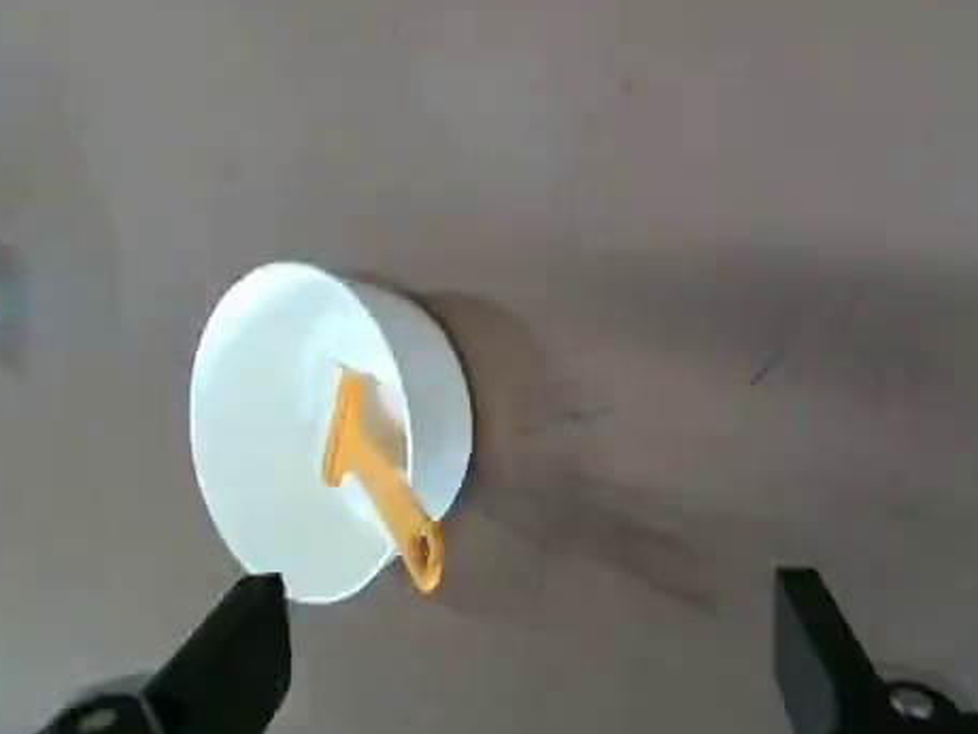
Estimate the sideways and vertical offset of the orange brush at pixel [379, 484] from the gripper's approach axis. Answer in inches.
To line the gripper up with the orange brush at pixel [379, 484] in its own frame, it should move 2.3 in left and 1.0 in down.

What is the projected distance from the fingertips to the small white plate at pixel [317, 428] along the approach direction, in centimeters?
Approx. 17.3 cm.

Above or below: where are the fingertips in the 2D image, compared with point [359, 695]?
In the 2D image, the fingertips are above point [359, 695].

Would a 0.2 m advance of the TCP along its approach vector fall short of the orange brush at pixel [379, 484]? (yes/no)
No

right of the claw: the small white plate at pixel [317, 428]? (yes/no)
No

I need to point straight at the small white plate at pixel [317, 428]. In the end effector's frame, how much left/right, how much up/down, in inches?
Move the gripper 3.9 in left and 0.9 in down.

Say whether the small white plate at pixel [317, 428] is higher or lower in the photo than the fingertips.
The small white plate at pixel [317, 428] is higher in the photo.

